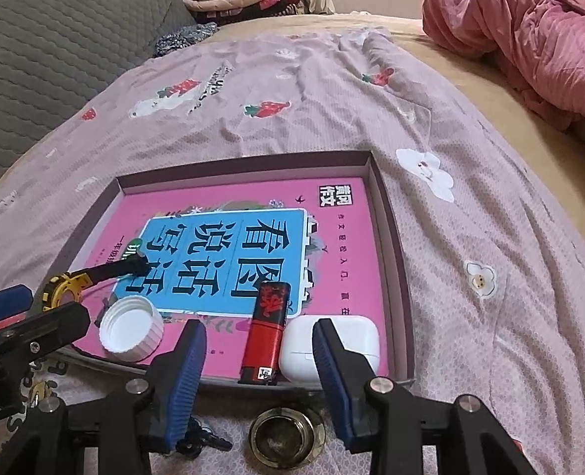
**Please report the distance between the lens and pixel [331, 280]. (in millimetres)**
Looks like 223mm.

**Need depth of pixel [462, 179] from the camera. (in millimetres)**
Pixel [462, 179] sits about 309mm away.

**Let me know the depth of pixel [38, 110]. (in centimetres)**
Approximately 56.7cm.

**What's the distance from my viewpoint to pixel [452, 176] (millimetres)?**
It's roughly 317mm from the lens.

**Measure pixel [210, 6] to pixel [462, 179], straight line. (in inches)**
The distance is about 70.0in.

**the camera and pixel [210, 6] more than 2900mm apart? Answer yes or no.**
No

